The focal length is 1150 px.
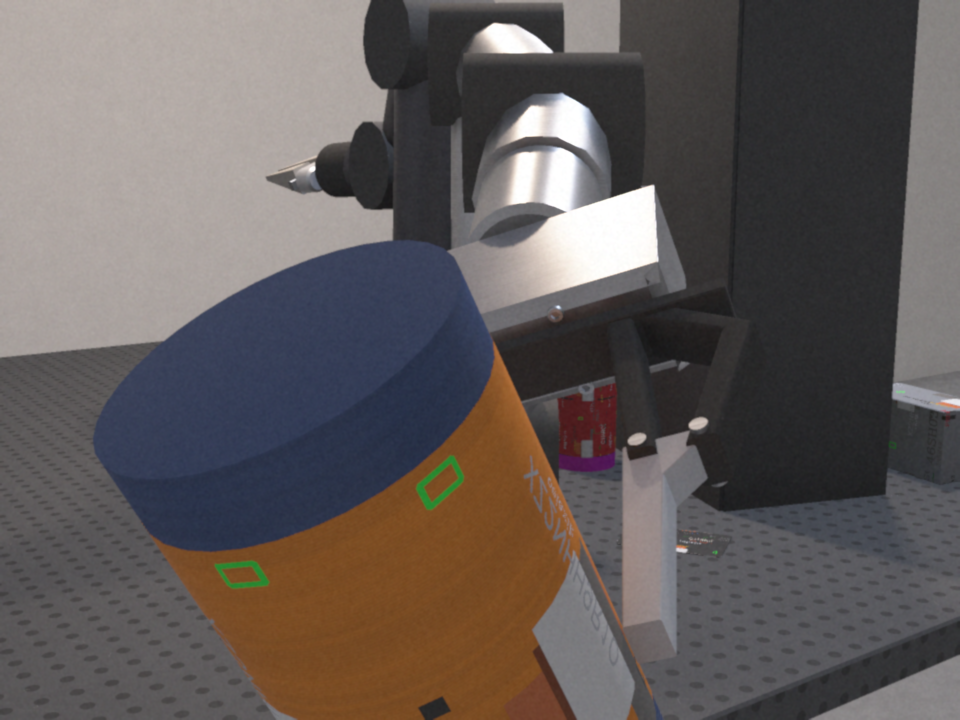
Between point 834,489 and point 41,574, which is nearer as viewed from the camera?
point 41,574

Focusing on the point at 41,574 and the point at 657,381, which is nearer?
the point at 41,574

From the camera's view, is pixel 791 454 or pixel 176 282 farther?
pixel 176 282

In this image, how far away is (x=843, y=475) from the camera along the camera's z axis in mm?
1059

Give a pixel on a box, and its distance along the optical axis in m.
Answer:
(925,434), 1.118 m

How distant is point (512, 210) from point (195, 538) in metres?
0.23

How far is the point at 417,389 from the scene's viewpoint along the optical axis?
0.575 feet

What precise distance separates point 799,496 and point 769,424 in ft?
0.26

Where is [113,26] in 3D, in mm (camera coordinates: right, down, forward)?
(-980, -892, 3085)

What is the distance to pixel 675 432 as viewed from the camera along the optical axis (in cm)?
110.3

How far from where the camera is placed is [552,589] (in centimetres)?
20.2

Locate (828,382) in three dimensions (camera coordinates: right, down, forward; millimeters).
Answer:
(313, 20, 1036)

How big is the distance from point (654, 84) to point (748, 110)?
16.1 cm

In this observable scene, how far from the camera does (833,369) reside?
3.397 ft

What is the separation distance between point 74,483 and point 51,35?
2241mm

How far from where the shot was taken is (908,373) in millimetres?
5247

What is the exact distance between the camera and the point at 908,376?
5.25m

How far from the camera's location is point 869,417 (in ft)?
3.47
